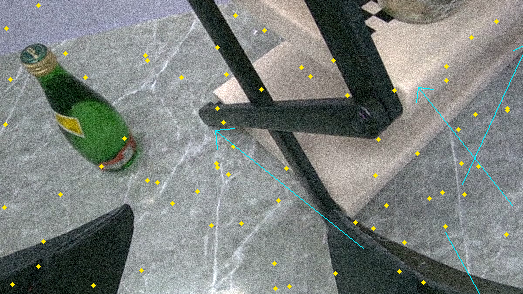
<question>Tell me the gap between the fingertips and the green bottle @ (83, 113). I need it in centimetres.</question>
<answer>I'd put it at 28.7 centimetres.</answer>
